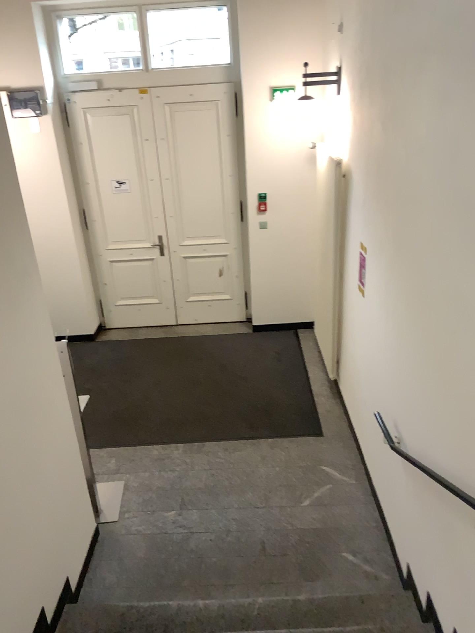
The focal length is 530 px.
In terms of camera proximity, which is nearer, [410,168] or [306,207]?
[410,168]

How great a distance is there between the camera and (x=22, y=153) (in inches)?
112

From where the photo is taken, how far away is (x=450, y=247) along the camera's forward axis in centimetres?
208

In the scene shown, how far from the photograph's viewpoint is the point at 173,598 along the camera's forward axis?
2.94 metres

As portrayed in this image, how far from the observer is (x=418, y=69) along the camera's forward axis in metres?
2.30

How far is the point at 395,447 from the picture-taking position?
284 centimetres

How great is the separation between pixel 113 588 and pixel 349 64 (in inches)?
145

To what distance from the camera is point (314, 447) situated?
4211 millimetres

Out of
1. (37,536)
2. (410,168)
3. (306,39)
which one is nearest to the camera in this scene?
(410,168)

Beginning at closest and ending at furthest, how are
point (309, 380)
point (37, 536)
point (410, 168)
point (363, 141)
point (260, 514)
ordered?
point (410, 168), point (37, 536), point (363, 141), point (260, 514), point (309, 380)

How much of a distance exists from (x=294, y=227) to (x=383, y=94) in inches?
75.6

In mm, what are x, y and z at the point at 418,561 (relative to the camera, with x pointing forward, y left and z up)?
(2613, -901, -1250)

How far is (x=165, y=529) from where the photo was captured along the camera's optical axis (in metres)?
3.53

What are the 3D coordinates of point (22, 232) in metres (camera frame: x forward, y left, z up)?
(2.63, 1.07, 0.39)

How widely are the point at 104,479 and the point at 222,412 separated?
1.17 meters

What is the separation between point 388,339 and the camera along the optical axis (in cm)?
298

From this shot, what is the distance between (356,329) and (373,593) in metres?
1.69

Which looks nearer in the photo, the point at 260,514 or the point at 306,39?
the point at 260,514

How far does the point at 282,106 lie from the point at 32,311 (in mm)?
2780

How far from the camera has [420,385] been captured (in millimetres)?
2486

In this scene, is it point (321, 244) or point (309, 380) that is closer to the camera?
point (321, 244)

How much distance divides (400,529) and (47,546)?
6.22ft

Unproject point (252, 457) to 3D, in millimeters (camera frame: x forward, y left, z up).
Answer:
(4137, -125, -1162)
